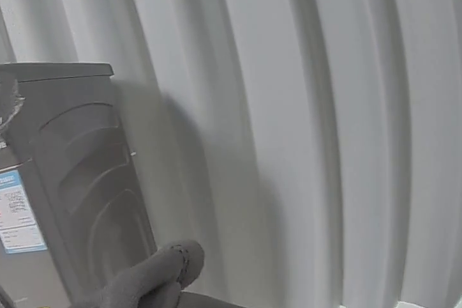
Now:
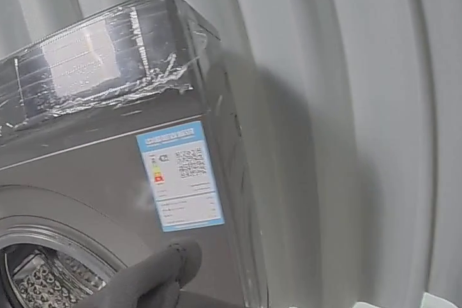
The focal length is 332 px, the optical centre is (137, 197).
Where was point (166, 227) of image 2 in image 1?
[8, 250]
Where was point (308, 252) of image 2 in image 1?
[215, 265]
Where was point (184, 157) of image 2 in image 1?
[10, 197]
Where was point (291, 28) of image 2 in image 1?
[184, 59]
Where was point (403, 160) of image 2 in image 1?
[300, 181]
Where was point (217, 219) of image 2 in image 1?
[41, 245]
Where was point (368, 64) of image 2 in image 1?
[264, 90]
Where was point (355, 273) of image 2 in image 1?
[263, 286]
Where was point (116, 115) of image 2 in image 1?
out of view
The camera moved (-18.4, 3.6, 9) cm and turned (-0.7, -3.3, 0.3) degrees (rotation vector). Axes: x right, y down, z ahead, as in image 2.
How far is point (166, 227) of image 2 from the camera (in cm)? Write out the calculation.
In image 1: (8, 250)
Lens distortion: too large to triangulate
Depth by eye ≈ 36.3 cm
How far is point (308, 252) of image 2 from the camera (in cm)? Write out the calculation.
In image 1: (215, 265)
Lens distortion: too large to triangulate
Depth by eye ≈ 83.5 cm
